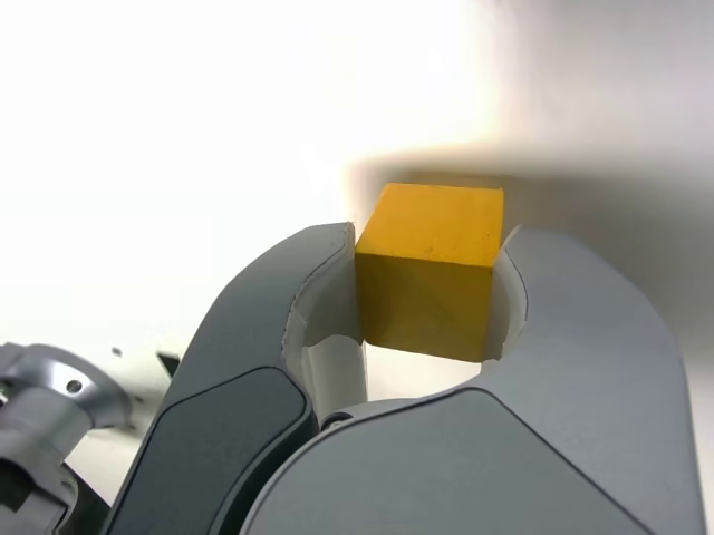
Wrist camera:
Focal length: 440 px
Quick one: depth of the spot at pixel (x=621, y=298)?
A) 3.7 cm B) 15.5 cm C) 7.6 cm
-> C
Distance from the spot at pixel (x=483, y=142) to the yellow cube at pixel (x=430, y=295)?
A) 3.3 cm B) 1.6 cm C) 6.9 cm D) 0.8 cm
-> C
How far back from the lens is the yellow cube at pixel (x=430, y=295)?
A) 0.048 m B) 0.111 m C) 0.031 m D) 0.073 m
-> B
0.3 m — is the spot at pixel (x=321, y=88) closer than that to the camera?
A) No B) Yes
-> B
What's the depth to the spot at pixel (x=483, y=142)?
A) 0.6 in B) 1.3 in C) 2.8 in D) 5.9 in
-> D
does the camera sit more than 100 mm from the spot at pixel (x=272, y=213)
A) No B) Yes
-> B
